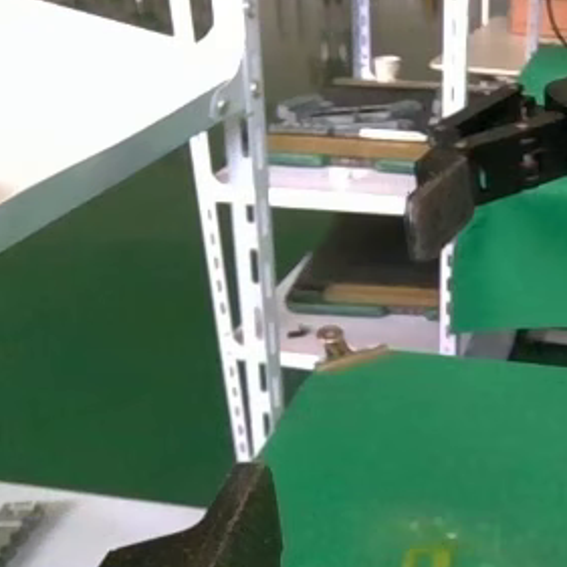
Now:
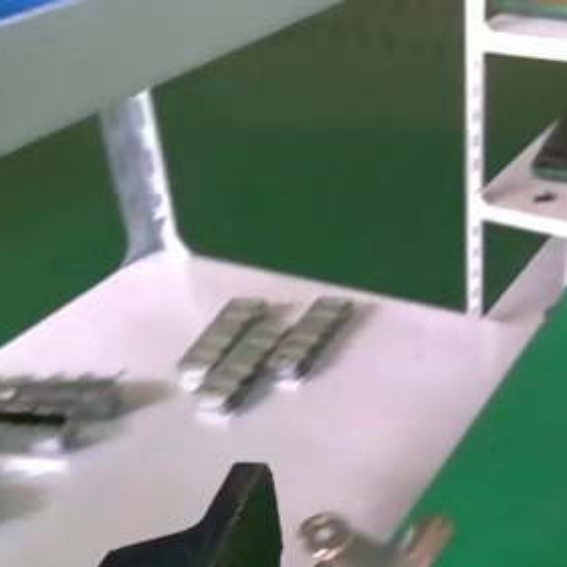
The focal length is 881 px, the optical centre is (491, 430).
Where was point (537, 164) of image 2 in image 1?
[289, 298]
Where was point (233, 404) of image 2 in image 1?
out of view
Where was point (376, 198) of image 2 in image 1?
[139, 333]
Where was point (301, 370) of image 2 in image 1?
out of view
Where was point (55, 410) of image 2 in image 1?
out of view
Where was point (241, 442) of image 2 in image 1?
out of view
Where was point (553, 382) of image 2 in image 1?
out of view
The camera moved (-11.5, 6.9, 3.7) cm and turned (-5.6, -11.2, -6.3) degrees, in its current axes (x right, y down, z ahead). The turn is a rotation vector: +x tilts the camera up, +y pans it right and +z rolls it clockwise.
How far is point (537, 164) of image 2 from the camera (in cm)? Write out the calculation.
In image 1: (289, 298)
Lens distortion: small
With the camera's turn undone = (289, 298) rotated by (5.6, 11.2, 6.3) degrees = (482, 200)
Parallax in x = 482 - 537 = -55 px
Pixels from centre = 482 - 491 = -9 px
Depth = (focal length * move right - pixels from centre * move ahead) / parallax = (881 * (-11.5) - (-9) * 3.7) / (-55) = (-10131.5 - (-33.3)) / (-55) = -10098.2 / (-55) = 183.6 cm
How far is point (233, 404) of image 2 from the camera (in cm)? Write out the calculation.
In image 1: out of view, so can't triangulate
Depth by eye ≈ 69.3 cm
